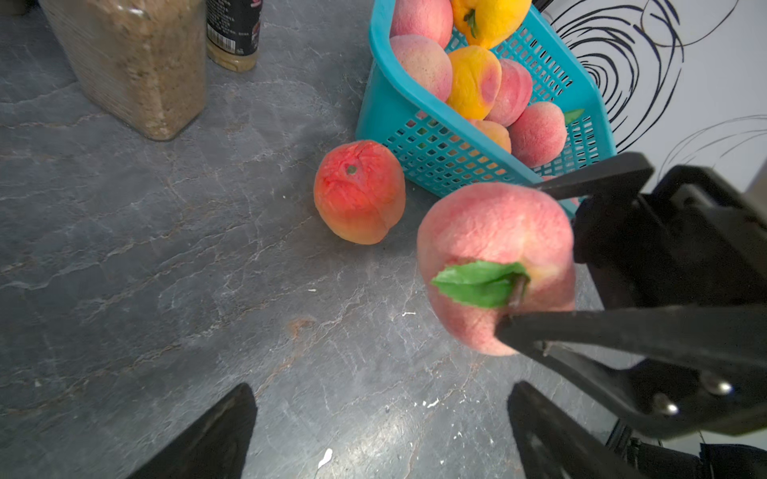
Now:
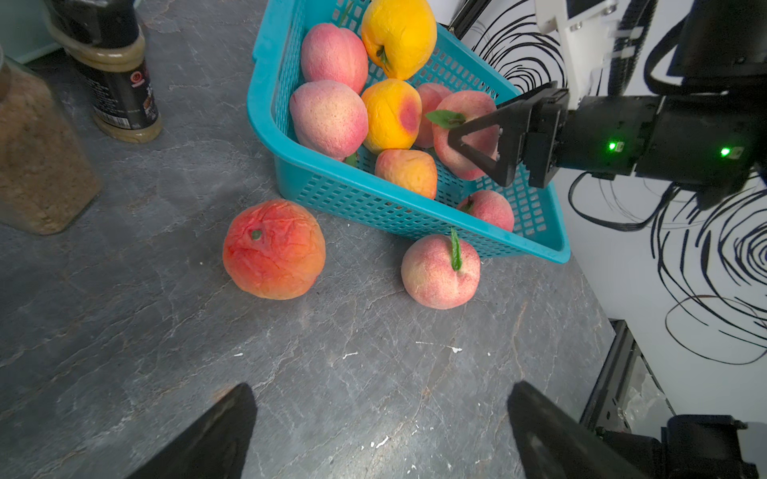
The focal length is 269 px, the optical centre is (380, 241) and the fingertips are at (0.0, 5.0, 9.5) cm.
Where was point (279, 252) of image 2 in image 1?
[374, 189]
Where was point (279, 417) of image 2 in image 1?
[344, 357]
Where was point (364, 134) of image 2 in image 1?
[447, 95]
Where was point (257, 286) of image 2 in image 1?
[346, 220]
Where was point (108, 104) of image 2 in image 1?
[223, 22]
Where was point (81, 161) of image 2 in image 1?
[201, 70]
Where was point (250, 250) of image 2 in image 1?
[347, 183]
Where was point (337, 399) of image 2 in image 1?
[395, 353]
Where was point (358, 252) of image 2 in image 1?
[420, 216]
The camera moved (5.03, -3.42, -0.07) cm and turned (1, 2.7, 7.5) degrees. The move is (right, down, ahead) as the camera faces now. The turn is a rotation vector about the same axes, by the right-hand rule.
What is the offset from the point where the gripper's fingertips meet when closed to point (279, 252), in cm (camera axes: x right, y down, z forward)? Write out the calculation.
Match in image 1: (374, 189)
Lens distortion: small
Corrected for the turn = (374, 189) rotated by (-1, -2.7, -7.5) degrees = (355, 196)
Disparity in x = 355 - 279 = 76 px
Pixels from centre = 355 - 380 = -25 px
Depth = (focal length × move right - pixels from centre × move ahead) / disparity = (269 × 5.03 - (-25) × (-0.07)) / 76 = (1353.07 - 1.75) / 76 = 1351.32 / 76 = 17.8 cm
Right of the camera = (x - centre x) × depth / focal length = (279 - 380) × 17.8 / 269 = -6.7 cm
Down from the camera = (y - centre y) × depth / focal length = (252 - 241) × 17.8 / 269 = 0.7 cm
Offset = (right, down, depth) - fingertips = (-6.7, 0.7, 17.8) - (0.0, 5.0, 9.5) = (-6.7, -4.3, 8.3) cm
Between the fingers? no
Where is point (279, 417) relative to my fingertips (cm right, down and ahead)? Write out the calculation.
Match in image 1: (344, 357)
Lens distortion: small
Corrected for the turn = (344, 357) rotated by (-1, -2.7, -7.5) degrees = (347, 368)
Disparity in x = 347 - 279 = 68 px
Pixels from centre = 347 - 380 = -33 px
Depth = (focal length × move right - pixels from centre × move ahead) / disparity = (269 × 5.03 - (-33) × (-0.07)) / 68 = (1353.07 - 2.31) / 68 = 1350.76 / 68 = 19.9 cm
Right of the camera ≈ -7.6 cm
Down from the camera ≈ 12.2 cm
Offset = (right, down, depth) - fingertips = (-7.6, 12.2, 19.9) - (0.0, 5.0, 9.5) = (-7.6, 7.2, 10.4) cm
Between the fingers? no
